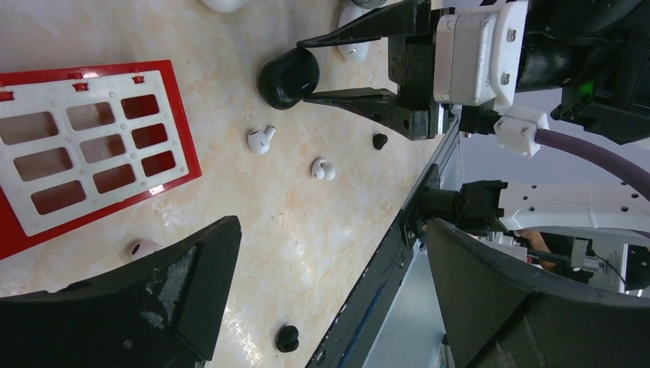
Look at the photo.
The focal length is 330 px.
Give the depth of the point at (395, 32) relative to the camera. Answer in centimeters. 21.6
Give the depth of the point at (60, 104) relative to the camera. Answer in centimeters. 13.0
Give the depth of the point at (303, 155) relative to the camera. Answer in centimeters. 31.9
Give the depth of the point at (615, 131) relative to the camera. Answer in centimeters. 24.5
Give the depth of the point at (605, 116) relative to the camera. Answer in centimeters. 23.6
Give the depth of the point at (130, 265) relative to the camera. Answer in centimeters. 9.0
